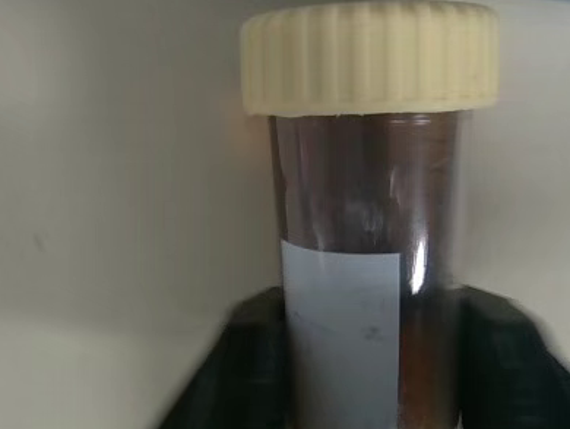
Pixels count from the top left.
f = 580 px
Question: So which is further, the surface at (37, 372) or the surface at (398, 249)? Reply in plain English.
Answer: I'd go with the surface at (37, 372).

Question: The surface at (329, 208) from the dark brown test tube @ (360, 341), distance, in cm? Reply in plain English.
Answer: Just about 1.8 centimeters.

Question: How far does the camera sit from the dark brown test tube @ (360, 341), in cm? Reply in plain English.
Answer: Approximately 7.5 centimeters.

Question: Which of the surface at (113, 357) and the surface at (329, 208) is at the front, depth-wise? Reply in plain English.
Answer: The surface at (329, 208) is closer to the camera.

